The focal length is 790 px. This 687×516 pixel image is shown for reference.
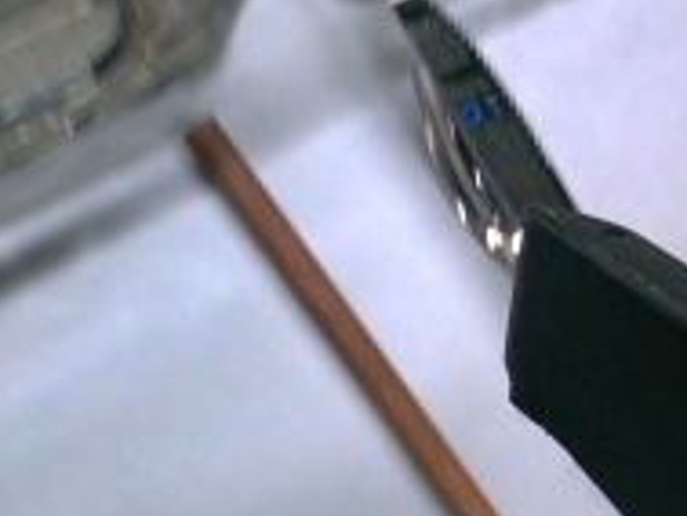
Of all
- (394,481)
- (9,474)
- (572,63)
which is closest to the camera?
(9,474)

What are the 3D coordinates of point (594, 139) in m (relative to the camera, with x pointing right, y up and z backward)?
(0.060, 0.029, -0.207)

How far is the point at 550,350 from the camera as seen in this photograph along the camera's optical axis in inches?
3.88

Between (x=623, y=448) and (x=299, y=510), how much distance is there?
91 mm

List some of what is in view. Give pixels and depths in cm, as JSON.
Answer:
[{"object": "brown chopstick", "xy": [365, 368], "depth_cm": 17.4}]

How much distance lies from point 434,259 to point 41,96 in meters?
0.10

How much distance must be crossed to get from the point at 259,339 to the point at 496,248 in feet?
0.19

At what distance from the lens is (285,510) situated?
16.4cm

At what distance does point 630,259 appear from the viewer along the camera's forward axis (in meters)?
0.09

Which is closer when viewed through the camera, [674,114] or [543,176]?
[543,176]

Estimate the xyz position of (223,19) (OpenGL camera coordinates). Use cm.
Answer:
(-2.4, 4.7, -15.3)

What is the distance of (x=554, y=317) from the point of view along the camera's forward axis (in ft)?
0.32

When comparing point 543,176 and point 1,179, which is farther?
point 543,176

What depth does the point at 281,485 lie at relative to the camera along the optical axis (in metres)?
0.17

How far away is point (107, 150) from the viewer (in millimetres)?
166

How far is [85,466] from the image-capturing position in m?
0.15

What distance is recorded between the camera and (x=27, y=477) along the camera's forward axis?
0.15 metres

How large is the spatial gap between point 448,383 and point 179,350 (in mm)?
59
